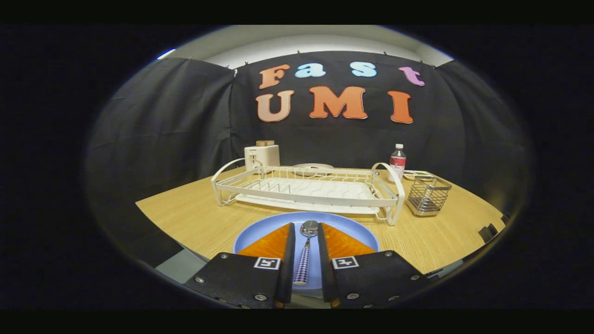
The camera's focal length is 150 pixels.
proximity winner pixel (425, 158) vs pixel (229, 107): Pixel (425, 158)
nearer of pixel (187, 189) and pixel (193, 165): Pixel (187, 189)
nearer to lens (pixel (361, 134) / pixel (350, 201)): Pixel (350, 201)
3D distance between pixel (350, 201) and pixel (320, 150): 66.2cm
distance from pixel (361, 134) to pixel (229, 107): 102.4cm
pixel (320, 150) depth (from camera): 89.8cm
